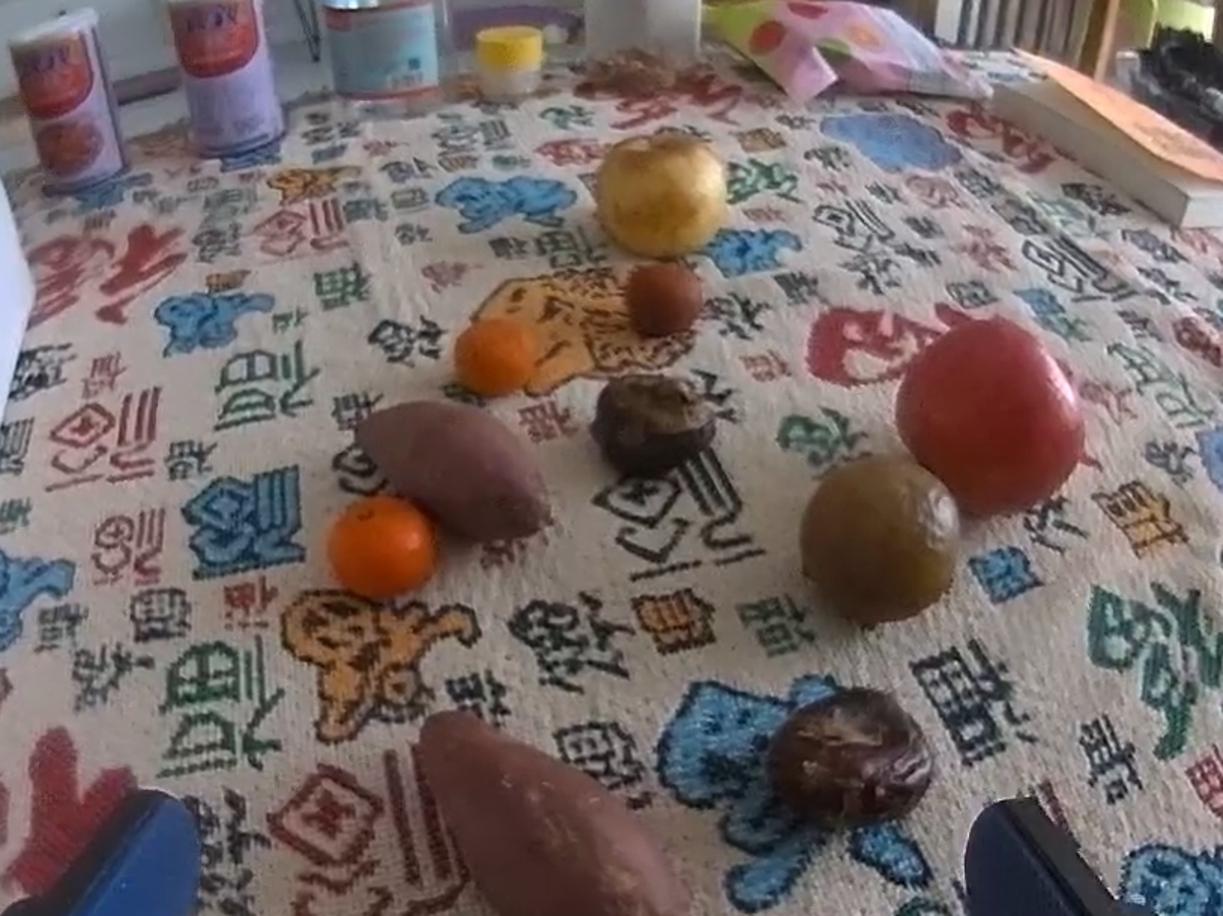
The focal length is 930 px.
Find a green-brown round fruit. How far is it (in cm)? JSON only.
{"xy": [879, 538], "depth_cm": 25.2}
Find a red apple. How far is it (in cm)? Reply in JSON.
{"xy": [989, 418], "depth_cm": 27.3}
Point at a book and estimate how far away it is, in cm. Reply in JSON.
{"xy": [1139, 144], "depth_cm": 50.1}
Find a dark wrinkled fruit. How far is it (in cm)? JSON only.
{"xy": [849, 756], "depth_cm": 21.7}
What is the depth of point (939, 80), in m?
0.612
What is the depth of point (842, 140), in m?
0.551
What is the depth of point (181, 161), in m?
0.559
